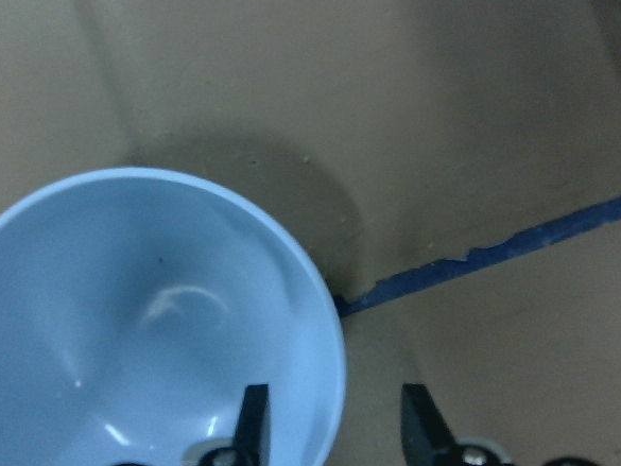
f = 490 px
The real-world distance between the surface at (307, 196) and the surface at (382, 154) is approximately four centimetres.
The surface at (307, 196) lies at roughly twenty-one centimetres from the camera.
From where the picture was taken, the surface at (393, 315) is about twenty-two centimetres away.
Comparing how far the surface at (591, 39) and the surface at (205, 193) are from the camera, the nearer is the surface at (205, 193).
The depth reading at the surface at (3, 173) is twenty-one centimetres.
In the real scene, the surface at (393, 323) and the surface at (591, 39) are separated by fifteen centimetres, point to point.
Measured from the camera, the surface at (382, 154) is twenty-one centimetres away.
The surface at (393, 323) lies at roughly twenty-two centimetres from the camera.
